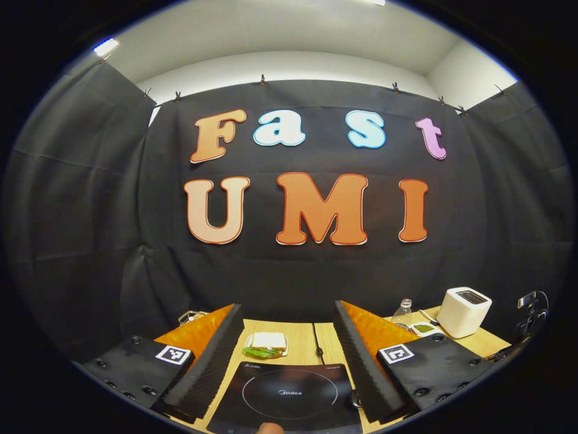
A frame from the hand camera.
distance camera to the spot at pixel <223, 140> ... 33 in
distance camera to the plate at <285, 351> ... 18 in
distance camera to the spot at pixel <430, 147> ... 28 in
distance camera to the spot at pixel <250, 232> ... 30 in
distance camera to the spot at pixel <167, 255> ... 30 in
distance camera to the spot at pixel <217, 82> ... 44 in
